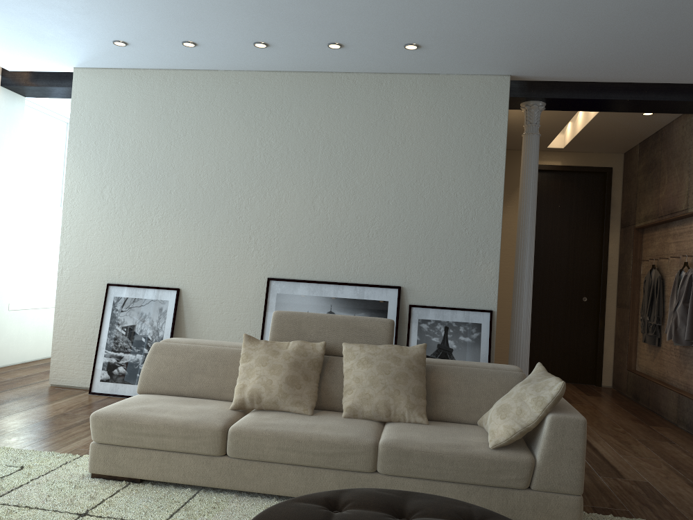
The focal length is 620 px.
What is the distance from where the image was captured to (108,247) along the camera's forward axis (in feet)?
18.7

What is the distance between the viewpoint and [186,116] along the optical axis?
563cm

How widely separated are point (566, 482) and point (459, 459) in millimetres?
514

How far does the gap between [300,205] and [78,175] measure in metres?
2.14

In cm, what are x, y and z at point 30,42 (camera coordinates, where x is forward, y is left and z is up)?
(520, 267, 184)

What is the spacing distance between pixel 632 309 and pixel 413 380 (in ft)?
15.8

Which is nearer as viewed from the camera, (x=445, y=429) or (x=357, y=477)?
(x=357, y=477)

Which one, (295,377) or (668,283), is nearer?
(295,377)

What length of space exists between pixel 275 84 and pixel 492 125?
76.6 inches

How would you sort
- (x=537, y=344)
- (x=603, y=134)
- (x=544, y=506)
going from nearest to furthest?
(x=544, y=506)
(x=603, y=134)
(x=537, y=344)

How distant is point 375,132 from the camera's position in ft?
17.7

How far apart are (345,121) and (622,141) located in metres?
3.78

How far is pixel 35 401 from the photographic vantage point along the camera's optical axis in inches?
200

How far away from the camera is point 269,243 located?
5482 mm

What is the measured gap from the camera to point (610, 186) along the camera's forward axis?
7.88 meters

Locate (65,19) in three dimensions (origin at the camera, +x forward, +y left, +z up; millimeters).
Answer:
(4640, 2123, 1821)

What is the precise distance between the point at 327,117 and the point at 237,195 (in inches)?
41.9

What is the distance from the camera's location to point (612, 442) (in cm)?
494

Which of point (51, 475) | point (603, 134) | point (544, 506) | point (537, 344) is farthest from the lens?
point (537, 344)

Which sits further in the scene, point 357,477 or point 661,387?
point 661,387

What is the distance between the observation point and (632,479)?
399 cm

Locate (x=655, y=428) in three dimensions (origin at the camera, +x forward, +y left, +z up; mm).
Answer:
(5585, -2798, -1525)

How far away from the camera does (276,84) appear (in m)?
5.52
